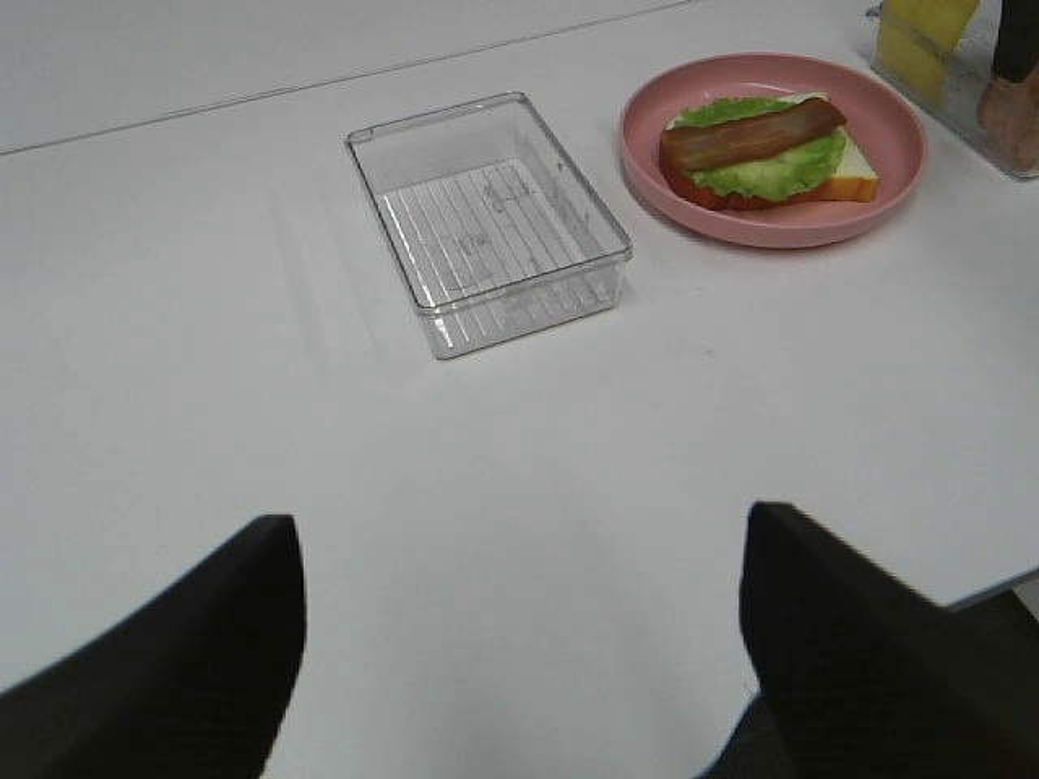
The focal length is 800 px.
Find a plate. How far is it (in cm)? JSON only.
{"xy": [885, 129], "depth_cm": 57.9}
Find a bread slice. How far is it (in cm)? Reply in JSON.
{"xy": [853, 182], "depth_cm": 53.8}
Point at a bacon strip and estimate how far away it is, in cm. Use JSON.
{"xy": [734, 142], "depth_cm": 55.5}
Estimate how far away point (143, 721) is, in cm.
7.2
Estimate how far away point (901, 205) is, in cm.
55.1
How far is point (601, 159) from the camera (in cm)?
60.2
